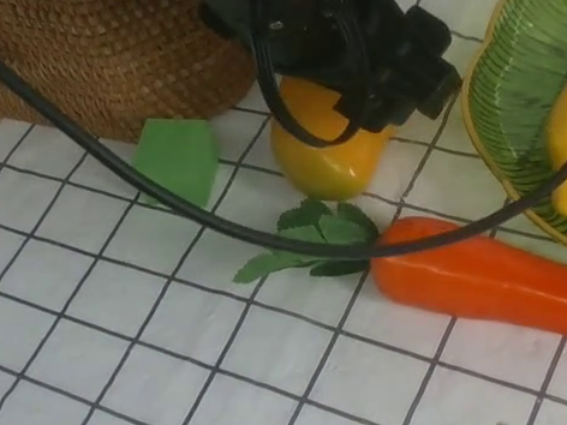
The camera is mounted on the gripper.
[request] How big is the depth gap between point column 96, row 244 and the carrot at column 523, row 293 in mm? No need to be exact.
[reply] 99 mm
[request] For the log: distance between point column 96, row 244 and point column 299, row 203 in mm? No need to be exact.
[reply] 118 mm
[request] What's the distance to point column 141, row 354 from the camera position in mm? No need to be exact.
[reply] 543 mm
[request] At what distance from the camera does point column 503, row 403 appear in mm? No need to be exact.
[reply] 491 mm
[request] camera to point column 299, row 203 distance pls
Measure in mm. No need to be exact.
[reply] 564 mm
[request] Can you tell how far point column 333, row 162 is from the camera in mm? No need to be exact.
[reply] 544 mm
